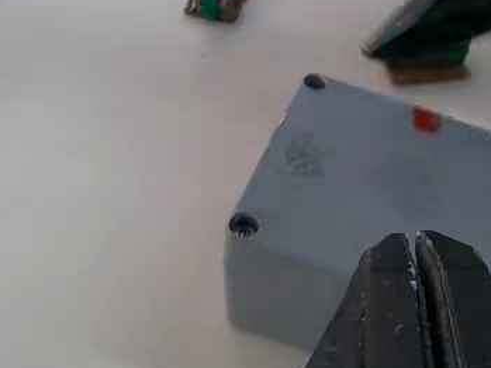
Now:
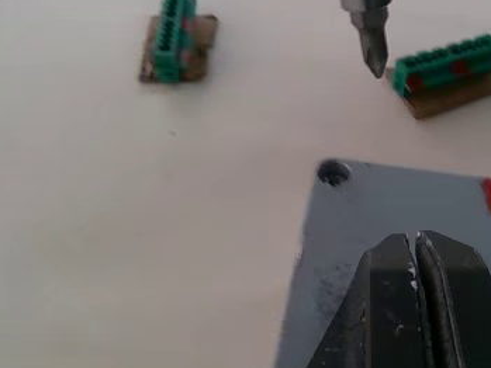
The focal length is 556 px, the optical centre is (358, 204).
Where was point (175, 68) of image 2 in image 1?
[215, 7]
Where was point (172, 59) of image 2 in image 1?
[214, 0]
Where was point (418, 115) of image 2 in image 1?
[394, 81]
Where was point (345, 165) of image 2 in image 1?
[323, 79]
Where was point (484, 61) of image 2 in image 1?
[455, 54]
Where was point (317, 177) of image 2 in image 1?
[303, 82]
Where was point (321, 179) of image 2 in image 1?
[306, 83]
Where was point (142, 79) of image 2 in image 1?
[187, 12]
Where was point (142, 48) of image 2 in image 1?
out of view
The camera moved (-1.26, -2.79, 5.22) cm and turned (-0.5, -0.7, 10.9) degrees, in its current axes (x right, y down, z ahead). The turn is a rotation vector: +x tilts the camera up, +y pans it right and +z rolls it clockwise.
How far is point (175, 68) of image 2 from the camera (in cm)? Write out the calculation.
Match in image 1: (215, 7)
Lens distortion: small
Without the rotation = (215, 7) rotated by (0.5, 0.7, -10.9) degrees = (187, 32)
Disparity in y = 32 - 68 = -36 px
Pixels from centre = 32 - 204 = -172 px
Depth = (focal length * move down - pixels from centre * move ahead) / disparity = (556 * (-2.79) - (-172) * 5.22) / (-36) = (-1551.24 - (-897.84)) / (-36) = -653.4 / (-36) = 18.1 cm
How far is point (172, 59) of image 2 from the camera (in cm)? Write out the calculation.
Match in image 1: (214, 0)
Lens distortion: small
Without the rotation = (214, 0) rotated by (0.5, 0.7, -10.9) degrees = (184, 26)
Disparity in y = 26 - 59 = -33 px
Pixels from centre = 26 - 204 = -178 px
Depth = (focal length * move down - pixels from centre * move ahead) / disparity = (556 * (-2.79) - (-178) * 5.22) / (-33) = (-1551.24 - (-929.16)) / (-33) = -622.08 / (-33) = 18.9 cm
